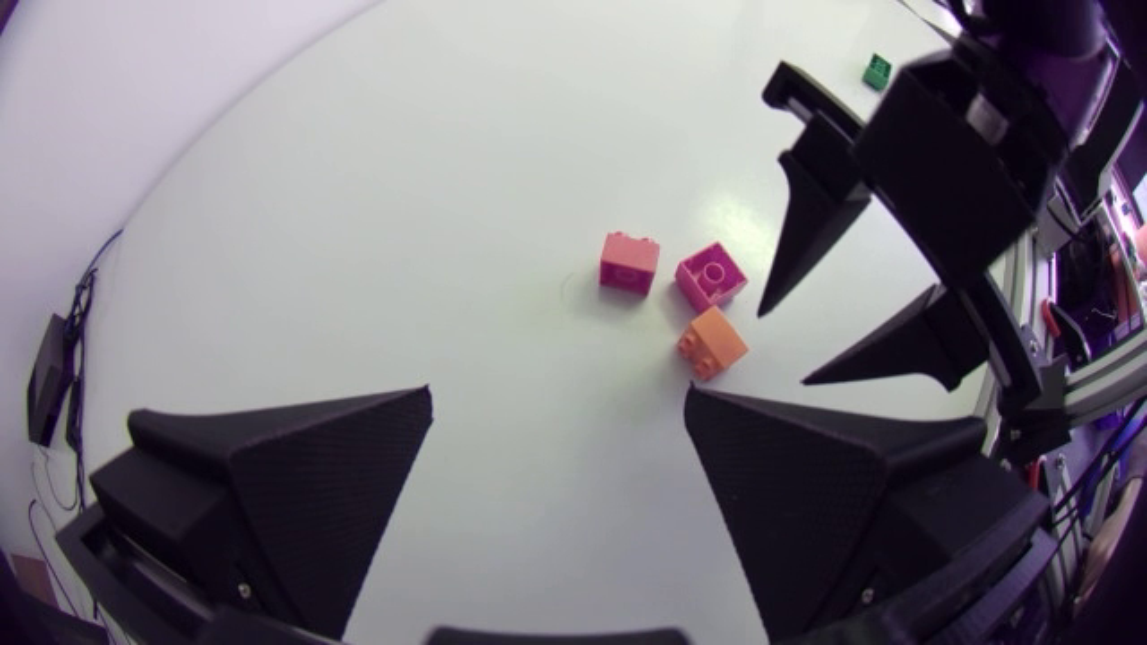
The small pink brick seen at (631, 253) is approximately 3.0 centimeters in width.
